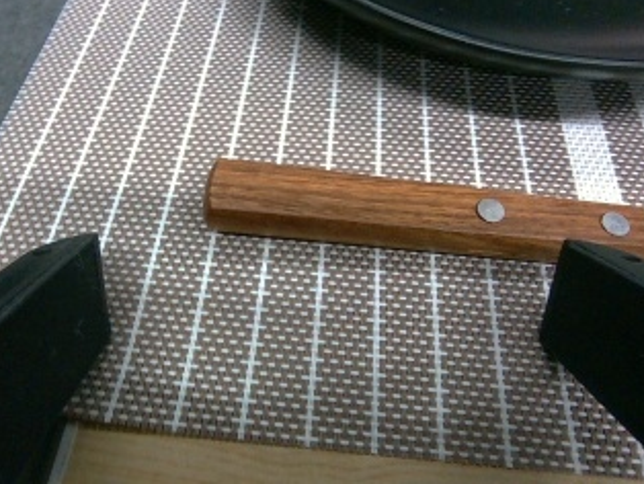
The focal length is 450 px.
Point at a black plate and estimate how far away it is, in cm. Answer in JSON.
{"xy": [581, 33], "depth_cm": 12.3}
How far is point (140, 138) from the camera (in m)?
0.119
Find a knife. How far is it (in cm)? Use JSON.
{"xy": [282, 202], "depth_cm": 9.7}
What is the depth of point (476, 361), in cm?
9.2
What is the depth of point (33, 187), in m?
0.112
